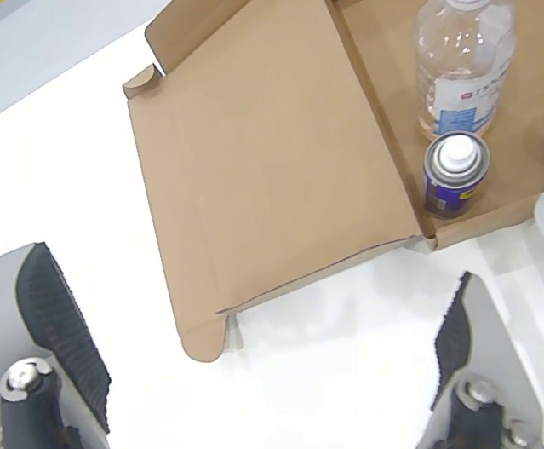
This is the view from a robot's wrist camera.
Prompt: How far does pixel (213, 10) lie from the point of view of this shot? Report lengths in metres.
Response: 0.455 m

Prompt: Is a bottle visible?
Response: Yes

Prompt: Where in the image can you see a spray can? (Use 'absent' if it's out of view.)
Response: (456, 174)

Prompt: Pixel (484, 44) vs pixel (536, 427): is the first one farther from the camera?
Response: Yes

